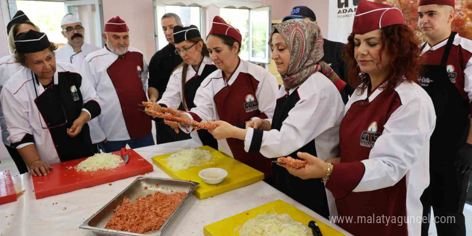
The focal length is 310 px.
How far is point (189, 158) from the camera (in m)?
2.320
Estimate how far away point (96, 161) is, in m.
2.234
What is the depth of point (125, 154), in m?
2.346
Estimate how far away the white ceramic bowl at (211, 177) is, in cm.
201.3
